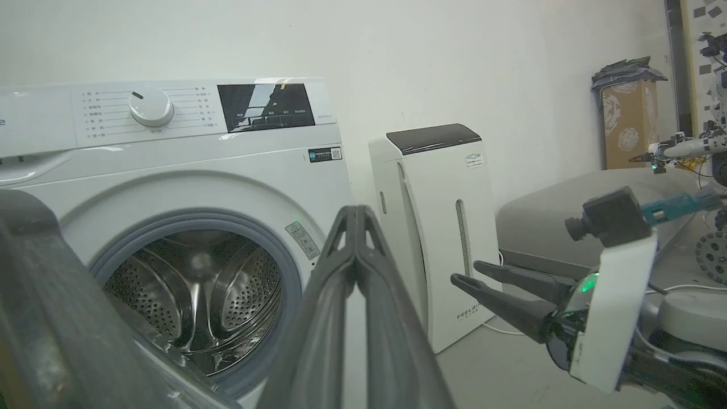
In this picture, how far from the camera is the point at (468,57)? 1.34 meters
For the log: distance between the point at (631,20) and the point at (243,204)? 3.21 meters
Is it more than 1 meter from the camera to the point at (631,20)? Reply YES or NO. YES
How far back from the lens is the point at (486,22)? 1.38 meters
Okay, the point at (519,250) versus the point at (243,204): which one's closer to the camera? The point at (243,204)
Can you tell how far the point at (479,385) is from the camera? 0.76 meters
